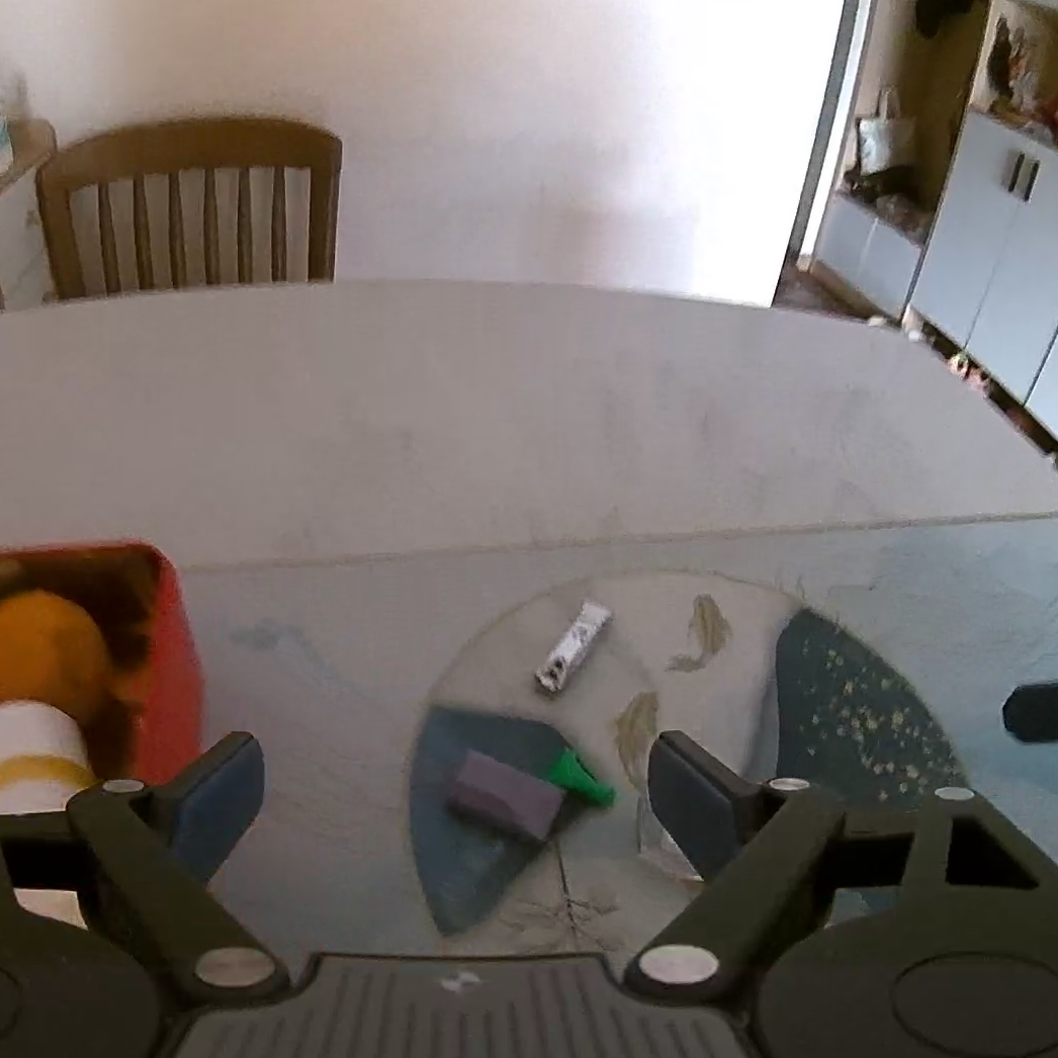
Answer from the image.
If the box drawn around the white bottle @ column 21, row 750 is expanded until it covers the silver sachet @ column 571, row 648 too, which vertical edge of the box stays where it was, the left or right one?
Left

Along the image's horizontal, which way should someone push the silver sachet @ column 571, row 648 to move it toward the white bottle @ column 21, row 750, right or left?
Left

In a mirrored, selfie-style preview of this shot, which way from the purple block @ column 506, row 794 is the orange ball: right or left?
Right

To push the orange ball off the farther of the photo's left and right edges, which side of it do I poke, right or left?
Left

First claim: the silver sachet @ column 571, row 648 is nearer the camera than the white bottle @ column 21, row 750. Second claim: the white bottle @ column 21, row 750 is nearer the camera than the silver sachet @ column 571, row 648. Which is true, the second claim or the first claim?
The second claim

